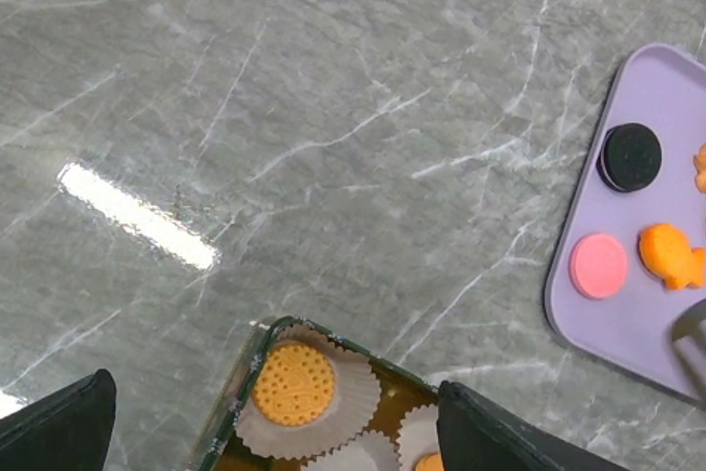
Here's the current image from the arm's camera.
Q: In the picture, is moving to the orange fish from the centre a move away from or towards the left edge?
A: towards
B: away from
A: B
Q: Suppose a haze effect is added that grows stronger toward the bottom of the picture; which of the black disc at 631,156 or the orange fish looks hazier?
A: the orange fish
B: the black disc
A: A
